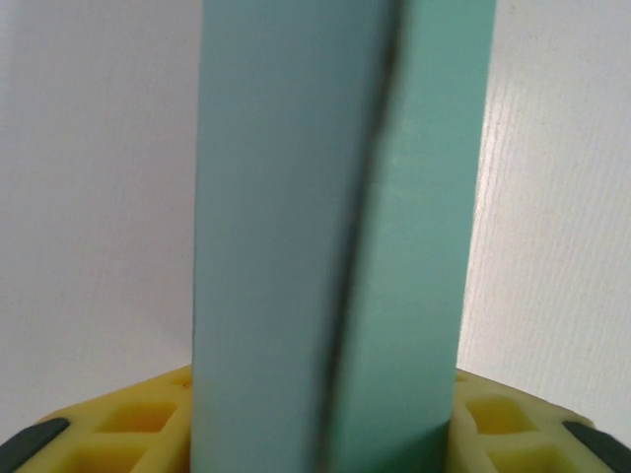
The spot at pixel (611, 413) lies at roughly 189 mm from the camera.
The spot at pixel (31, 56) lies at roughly 139 mm from the camera.
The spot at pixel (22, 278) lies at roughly 145 mm from the camera.
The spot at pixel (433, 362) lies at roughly 63 mm from the camera.
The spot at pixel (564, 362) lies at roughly 183 mm from the camera.
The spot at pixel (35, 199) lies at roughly 143 mm from the camera.
